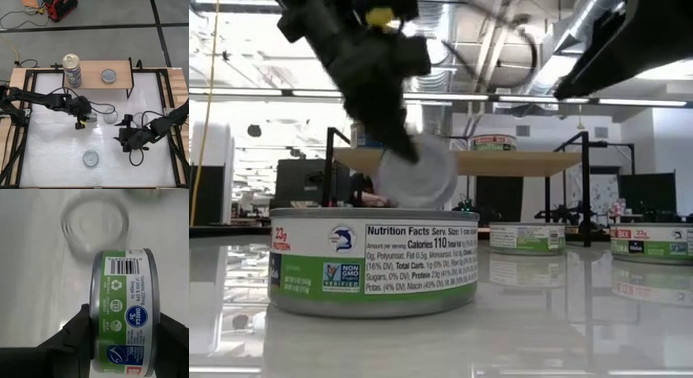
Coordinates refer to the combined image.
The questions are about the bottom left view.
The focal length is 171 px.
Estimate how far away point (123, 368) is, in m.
0.083
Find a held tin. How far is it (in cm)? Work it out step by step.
Location: (126, 315)
Opposite edges: (90, 312), (159, 312)
Apparent span = 159 − 90 = 69 px
Real span ≈ 3.3 cm
Depth = focal length × real span / apparent span = 171 × 3.3 / 69 = 8.2 cm
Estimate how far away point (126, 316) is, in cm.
7.8
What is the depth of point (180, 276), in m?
0.227
